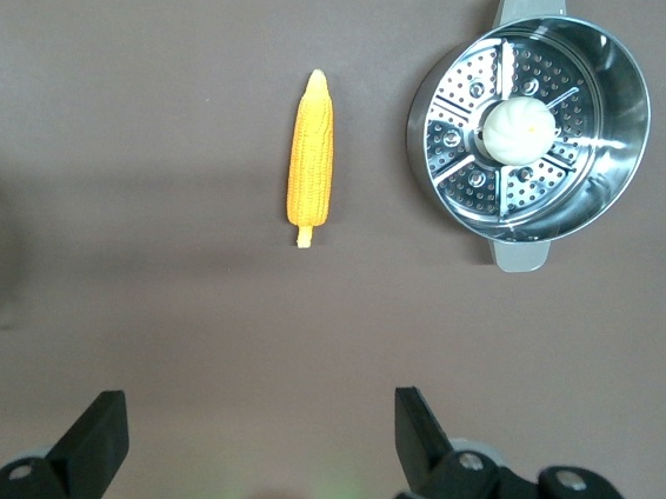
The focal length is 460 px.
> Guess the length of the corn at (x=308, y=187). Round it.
21 cm
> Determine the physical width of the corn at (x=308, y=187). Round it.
5 cm
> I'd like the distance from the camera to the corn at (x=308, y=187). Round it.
53 cm
